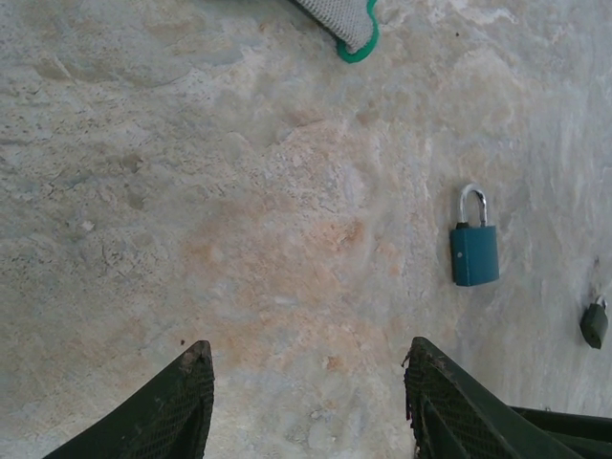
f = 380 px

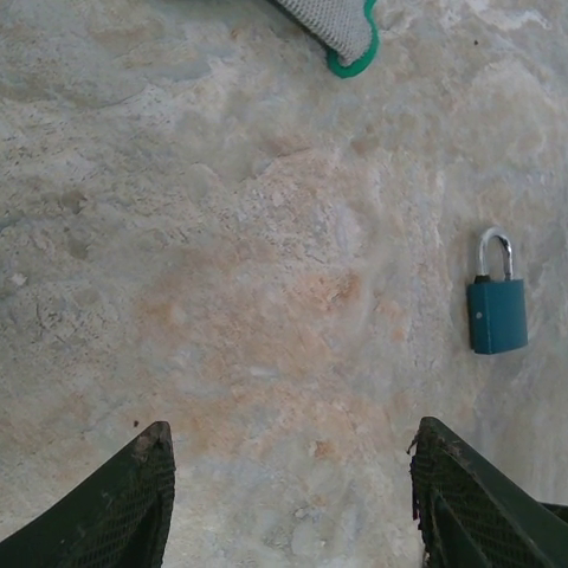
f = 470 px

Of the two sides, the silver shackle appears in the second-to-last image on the right.
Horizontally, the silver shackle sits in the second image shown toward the right.
